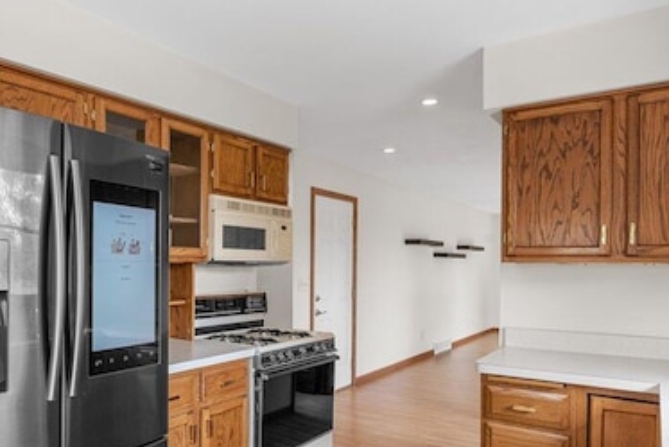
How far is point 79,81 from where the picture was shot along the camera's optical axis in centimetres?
241

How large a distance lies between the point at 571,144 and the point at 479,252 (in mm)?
7736

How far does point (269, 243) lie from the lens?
3.54 metres

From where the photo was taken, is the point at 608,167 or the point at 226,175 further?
the point at 226,175

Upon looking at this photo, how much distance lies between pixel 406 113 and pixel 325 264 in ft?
6.65

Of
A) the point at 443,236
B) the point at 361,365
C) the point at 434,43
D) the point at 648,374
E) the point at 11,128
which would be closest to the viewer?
the point at 11,128

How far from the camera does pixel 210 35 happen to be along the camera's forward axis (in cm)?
271

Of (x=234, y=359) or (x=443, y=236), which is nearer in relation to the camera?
(x=234, y=359)

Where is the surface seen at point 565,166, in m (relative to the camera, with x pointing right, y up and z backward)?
(1.10, 0.27, -2.79)

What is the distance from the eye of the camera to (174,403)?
2.36 metres

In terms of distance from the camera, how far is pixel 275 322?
425cm

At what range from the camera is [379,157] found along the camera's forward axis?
220 inches

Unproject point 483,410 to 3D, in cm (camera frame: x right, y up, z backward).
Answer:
(68, -87, -256)

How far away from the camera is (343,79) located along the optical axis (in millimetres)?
3372

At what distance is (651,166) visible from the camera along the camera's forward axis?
2604 millimetres

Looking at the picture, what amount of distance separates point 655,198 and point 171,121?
2.36 m

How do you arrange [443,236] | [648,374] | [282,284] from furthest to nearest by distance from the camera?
[443,236] → [282,284] → [648,374]

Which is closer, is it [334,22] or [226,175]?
[334,22]

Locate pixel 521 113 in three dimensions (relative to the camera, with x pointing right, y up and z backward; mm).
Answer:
(926, 542, -2920)

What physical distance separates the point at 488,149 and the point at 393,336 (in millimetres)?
2760

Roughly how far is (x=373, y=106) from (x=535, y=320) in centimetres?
177

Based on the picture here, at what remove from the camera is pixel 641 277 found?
2.86 meters

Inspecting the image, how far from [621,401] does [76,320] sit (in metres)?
2.05
